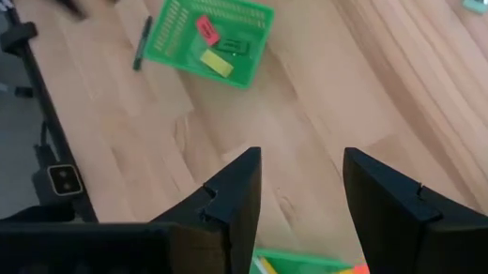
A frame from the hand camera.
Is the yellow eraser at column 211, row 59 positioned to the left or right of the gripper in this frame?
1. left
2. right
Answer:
1.
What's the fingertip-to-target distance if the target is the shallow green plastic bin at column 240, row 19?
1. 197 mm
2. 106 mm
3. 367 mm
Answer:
3.
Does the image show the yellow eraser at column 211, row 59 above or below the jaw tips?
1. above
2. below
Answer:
1.
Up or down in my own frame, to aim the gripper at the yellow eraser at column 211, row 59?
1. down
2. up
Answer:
1.
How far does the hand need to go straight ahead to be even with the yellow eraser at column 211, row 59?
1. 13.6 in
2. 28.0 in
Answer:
1.
